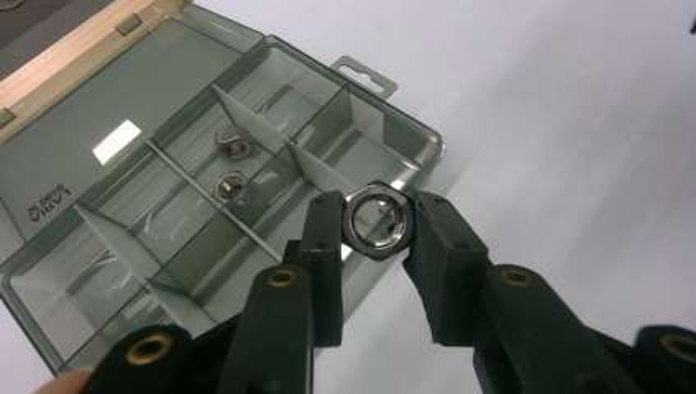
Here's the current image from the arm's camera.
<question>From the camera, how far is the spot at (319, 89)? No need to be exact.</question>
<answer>22 cm</answer>
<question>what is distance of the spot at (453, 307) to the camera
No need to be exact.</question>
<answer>8 cm</answer>
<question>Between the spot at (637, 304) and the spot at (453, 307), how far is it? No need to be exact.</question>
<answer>17 cm</answer>
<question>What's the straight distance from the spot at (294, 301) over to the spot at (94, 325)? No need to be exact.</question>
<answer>19 cm</answer>
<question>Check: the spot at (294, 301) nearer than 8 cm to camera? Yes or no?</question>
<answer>yes</answer>
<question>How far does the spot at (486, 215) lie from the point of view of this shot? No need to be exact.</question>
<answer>20 cm</answer>
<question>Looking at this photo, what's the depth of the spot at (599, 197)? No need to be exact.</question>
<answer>20 cm</answer>
